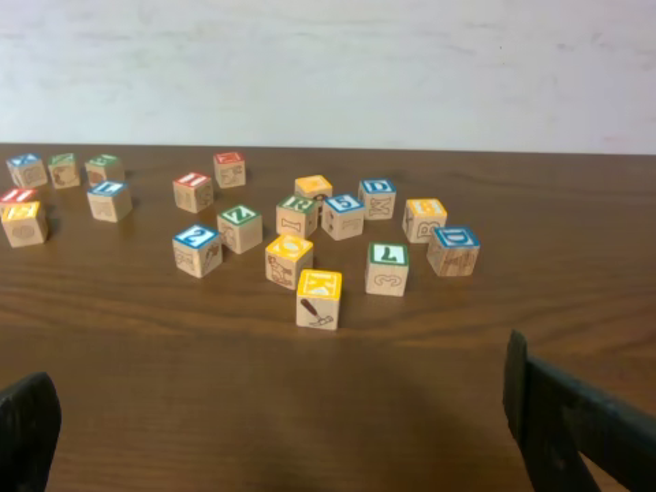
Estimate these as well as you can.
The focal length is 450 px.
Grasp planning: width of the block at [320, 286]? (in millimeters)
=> 30 mm.
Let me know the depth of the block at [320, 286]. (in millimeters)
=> 318 mm.
